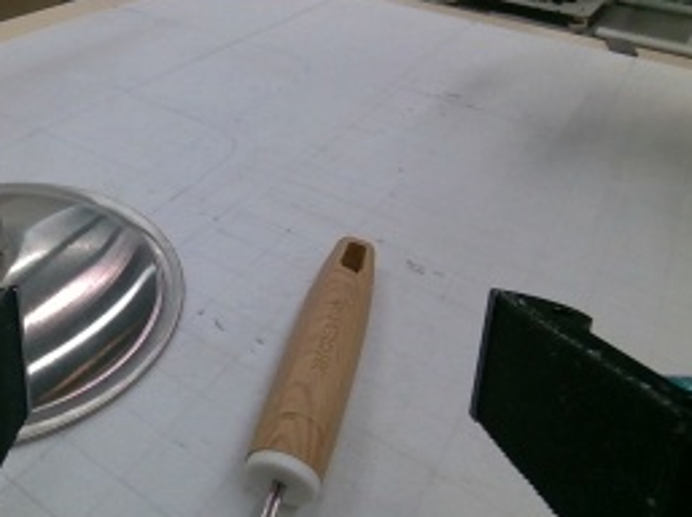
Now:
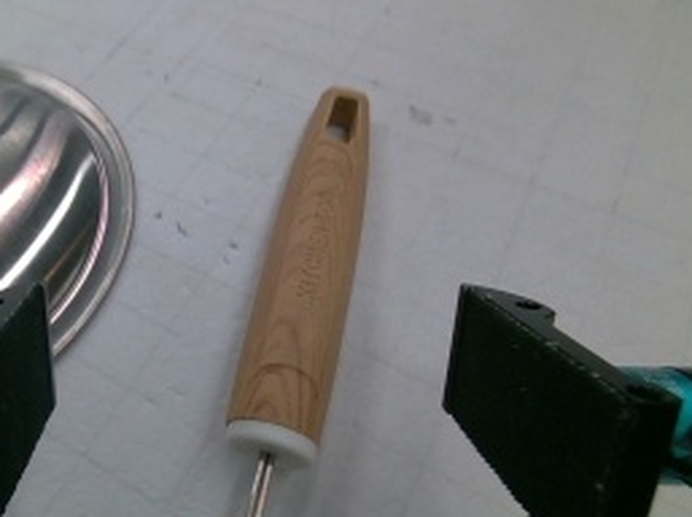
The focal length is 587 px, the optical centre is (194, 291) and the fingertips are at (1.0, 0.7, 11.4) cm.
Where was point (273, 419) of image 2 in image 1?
[287, 450]
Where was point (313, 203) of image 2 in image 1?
[327, 308]
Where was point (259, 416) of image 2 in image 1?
[275, 447]
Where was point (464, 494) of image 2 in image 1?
out of view
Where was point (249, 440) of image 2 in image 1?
[264, 466]
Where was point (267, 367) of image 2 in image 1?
[284, 414]
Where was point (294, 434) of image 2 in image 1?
[303, 465]
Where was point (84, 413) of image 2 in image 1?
[124, 448]
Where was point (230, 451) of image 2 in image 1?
[245, 491]
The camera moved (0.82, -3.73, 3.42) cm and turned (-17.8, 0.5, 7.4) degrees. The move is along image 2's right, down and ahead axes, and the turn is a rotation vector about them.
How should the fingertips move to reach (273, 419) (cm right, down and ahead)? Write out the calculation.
Same point in image 1: (287, 450)
Lens distortion: small
With the camera's turn undone = (287, 450) rotated by (17.8, -0.5, -7.4) degrees = (286, 252)
Disparity in y = 252 - 419 = -167 px
Pixels from centre = 252 - 291 = -39 px
Depth = (focal length × move down - pixels from centre × move ahead) / disparity = (587 × (-3.73) - (-39) × 3.42) / (-167) = (-2189.51 - (-133.38)) / (-167) = -2056.13 / (-167) = 12.3 cm
Right of the camera = (x - centre x) × depth / focal length = (273 - 194) × 12.3 / 587 = 1.7 cm
Down from the camera = (y - centre y) × depth / focal length = (419 - 291) × 12.3 / 587 = 2.7 cm
Offset = (right, down, depth) - fingertips = (1.7, 2.7, 12.3) - (1.0, 0.7, 11.4) = (0.7, 2.0, 0.9) cm
Between the fingers? no
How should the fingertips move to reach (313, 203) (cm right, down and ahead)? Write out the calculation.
Same point in image 1: (327, 308)
Lens distortion: small
With the camera's turn undone = (327, 308) rotated by (17.8, -0.5, -7.4) degrees = (316, 104)
Disparity in y = 104 - 203 = -99 px
Pixels from centre = 104 - 291 = -187 px
Depth = (focal length × move down - pixels from centre × move ahead) / disparity = (587 × (-3.73) - (-187) × 3.42) / (-99) = (-2189.51 - (-639.54)) / (-99) = -1549.97 / (-99) = 15.7 cm
Right of the camera = (x - centre x) × depth / focal length = (313 - 194) × 15.7 / 587 = 3.2 cm
Down from the camera = (y - centre y) × depth / focal length = (203 - 291) × 15.7 / 587 = -2.4 cm
Offset = (right, down, depth) - fingertips = (3.2, -2.4, 15.7) - (1.0, 0.7, 11.4) = (2.2, -3.1, 4.3) cm
Between the fingers? no
